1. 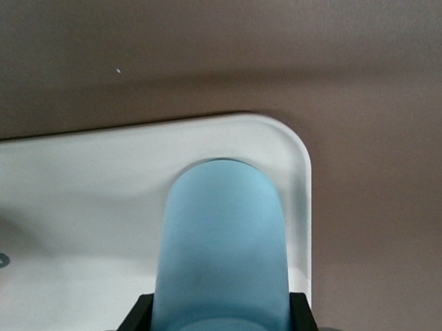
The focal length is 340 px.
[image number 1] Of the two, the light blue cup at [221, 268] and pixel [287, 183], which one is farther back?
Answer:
I think pixel [287, 183].
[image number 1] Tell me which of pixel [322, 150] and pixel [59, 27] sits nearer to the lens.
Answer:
pixel [59, 27]
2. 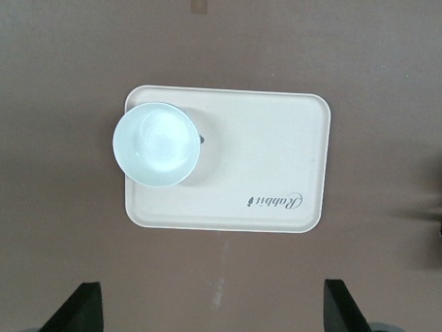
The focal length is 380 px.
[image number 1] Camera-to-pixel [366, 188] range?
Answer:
Somewhere near 195 mm.
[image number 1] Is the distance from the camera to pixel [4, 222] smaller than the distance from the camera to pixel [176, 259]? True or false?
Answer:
False
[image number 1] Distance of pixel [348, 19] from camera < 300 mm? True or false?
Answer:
True
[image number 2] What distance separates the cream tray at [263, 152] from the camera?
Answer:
It's 575 mm away.
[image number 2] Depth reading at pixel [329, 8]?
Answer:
523 mm, roughly.
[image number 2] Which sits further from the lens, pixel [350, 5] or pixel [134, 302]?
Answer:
It's pixel [134, 302].
